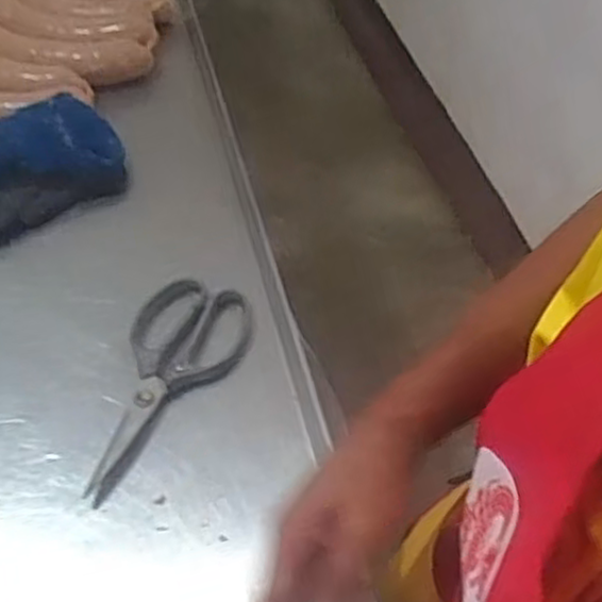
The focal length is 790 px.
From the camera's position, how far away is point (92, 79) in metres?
0.85

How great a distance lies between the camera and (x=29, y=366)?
645 millimetres

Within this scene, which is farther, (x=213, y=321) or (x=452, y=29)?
(x=452, y=29)

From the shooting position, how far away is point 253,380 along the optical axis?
2.124ft

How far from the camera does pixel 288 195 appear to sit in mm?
1826

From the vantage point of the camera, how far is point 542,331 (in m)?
0.43

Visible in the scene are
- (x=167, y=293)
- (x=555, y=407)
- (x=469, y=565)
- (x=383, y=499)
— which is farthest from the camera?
(x=167, y=293)

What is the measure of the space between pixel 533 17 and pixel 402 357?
0.89 m

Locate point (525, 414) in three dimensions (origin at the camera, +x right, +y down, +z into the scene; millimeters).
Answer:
(105, 53, 361)

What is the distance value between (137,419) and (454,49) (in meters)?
1.48

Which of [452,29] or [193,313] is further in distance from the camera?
[452,29]

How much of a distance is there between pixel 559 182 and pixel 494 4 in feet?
1.46

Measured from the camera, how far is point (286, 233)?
1.84 metres

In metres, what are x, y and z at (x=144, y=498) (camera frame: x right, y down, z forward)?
(-0.114, 0.144, 0.578)

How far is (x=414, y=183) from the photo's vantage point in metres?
1.88

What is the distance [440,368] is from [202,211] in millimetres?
377

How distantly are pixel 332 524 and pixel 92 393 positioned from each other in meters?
0.27

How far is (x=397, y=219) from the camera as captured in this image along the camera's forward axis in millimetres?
1893

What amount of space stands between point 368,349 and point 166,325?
1387 millimetres

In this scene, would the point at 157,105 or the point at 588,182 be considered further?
the point at 588,182

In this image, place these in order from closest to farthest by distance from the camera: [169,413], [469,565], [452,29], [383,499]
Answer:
[469,565], [383,499], [169,413], [452,29]

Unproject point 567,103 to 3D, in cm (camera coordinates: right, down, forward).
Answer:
(61.8, -45.7, 179.1)

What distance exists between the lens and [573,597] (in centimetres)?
31.2
